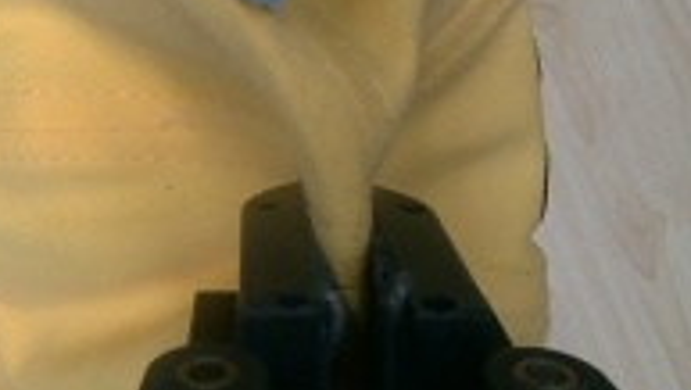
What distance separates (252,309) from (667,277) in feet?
1.08

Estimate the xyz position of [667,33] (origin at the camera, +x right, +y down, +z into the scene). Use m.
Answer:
(0.141, -0.071, 0.367)

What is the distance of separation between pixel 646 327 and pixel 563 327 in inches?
1.67

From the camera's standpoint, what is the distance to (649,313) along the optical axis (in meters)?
0.36

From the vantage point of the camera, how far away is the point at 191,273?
0.13 meters

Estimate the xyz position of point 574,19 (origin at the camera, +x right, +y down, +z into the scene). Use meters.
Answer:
(0.097, -0.075, 0.349)

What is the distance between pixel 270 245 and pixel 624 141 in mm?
299

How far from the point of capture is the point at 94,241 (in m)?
0.13

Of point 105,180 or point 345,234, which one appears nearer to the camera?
point 345,234

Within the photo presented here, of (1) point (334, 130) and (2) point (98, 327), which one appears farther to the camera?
(2) point (98, 327)

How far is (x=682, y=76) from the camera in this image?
37.0cm

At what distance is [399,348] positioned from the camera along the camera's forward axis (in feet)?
0.26

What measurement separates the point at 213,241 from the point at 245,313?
5.5 cm

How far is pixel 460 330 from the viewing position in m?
0.08

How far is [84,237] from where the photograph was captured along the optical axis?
0.426 ft

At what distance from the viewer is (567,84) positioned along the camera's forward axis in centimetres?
34.8

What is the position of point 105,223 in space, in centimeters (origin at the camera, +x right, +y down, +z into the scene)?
(-4.1, 0.5, 12.9)

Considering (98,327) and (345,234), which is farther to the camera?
(98,327)

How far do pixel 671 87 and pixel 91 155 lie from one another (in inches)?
12.11

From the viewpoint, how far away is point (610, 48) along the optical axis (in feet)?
1.17

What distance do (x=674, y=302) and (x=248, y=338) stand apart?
13.14 inches
